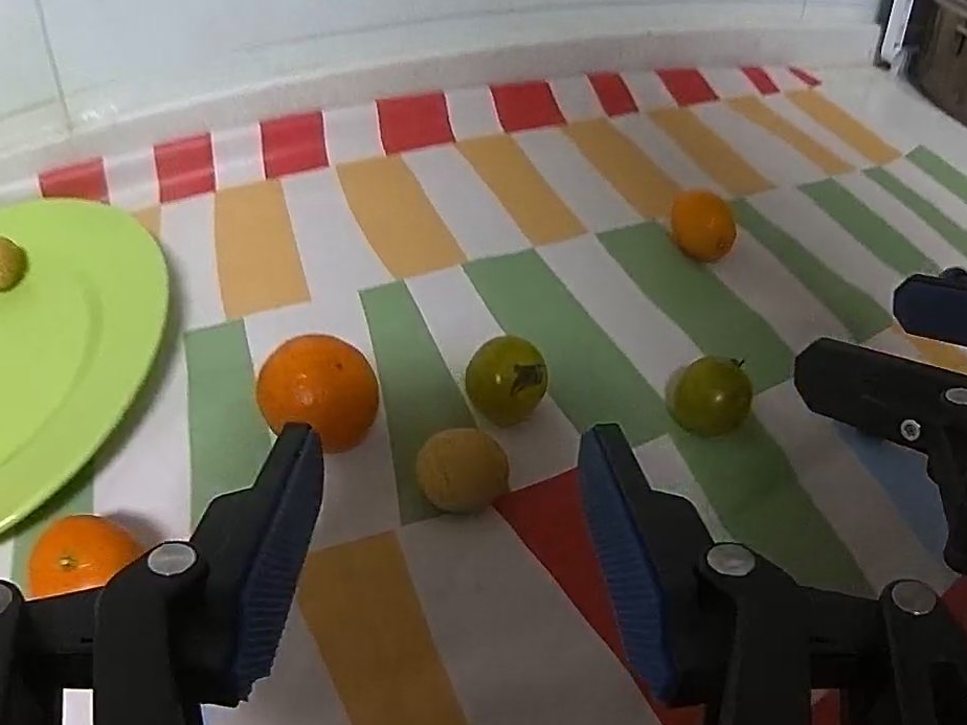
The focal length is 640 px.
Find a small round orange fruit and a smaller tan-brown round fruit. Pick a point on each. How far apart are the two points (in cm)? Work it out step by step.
Small round orange fruit: at (320, 383), depth ≈ 19.4 cm
Smaller tan-brown round fruit: at (459, 462), depth ≈ 18.6 cm
Gap across the image ≈ 4.8 cm
Depth gap = 19.4 - 18.6 = 0.8 cm
Total distance = √(gap across the image² + depth gap²) = √(4.8² + 0.8²) = 4.9 cm
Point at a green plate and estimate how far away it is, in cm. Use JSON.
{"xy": [29, 374], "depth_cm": 22.7}
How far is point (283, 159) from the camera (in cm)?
35.8
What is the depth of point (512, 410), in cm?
21.1
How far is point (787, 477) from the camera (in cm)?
19.7
